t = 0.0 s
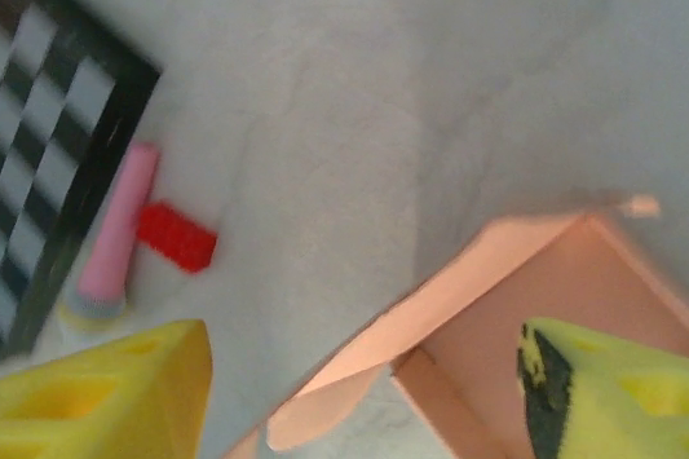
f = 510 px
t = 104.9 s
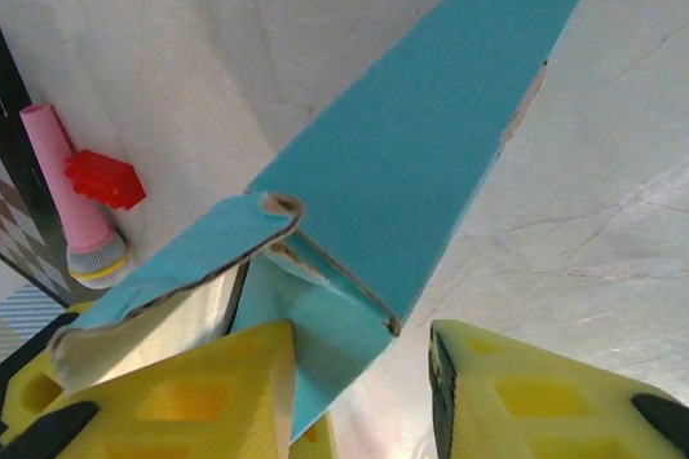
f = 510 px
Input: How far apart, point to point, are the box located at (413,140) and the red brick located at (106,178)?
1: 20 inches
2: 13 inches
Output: 2
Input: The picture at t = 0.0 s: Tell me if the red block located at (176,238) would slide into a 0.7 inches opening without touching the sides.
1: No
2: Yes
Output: 1
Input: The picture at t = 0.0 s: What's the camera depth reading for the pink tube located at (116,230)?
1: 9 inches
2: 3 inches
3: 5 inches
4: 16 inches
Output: 4
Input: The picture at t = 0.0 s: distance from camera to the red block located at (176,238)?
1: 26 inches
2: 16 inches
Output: 2
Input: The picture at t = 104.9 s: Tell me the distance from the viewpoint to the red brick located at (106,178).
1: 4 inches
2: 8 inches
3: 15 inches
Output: 3
